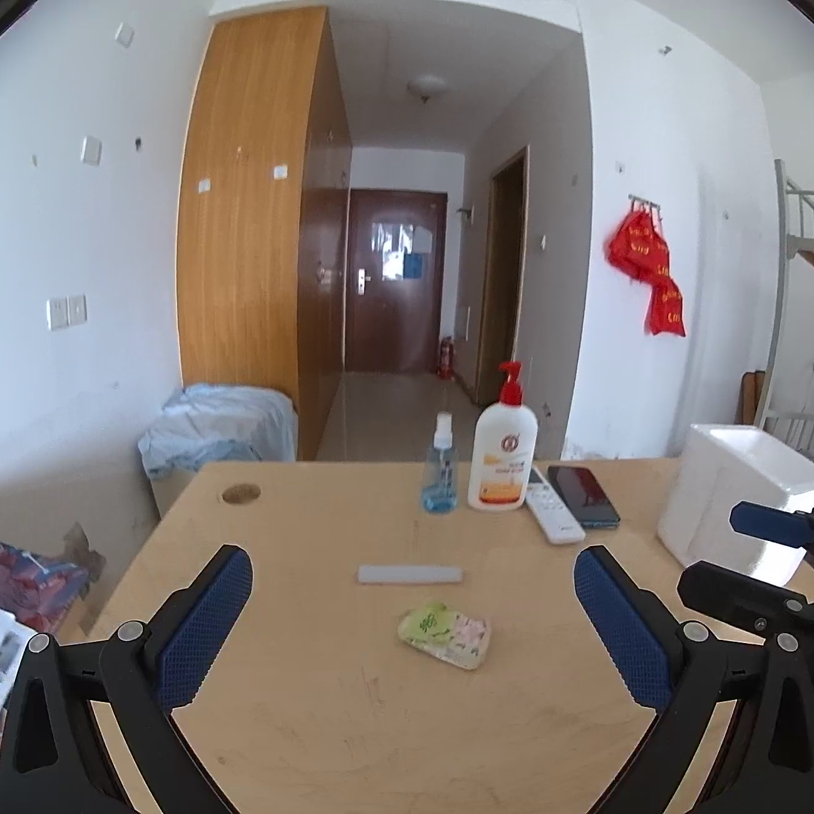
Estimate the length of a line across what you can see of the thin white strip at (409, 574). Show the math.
True size ~ 10.9 cm
Edges: (357, 574), (462, 574)
Size in the image = 462 - 357 = 105 px
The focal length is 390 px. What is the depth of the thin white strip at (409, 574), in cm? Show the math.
Depth = focal length * true size / size in the image = 390 * 10.9 / 105 = 40.5 cm
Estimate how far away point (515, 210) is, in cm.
251.1
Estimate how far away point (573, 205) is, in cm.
151.3
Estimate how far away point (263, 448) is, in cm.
137.5
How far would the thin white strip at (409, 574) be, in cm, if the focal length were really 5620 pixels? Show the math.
Depth = focal length * true size / size in the image = 5620 * 10.9 / 105 = 583.4 cm
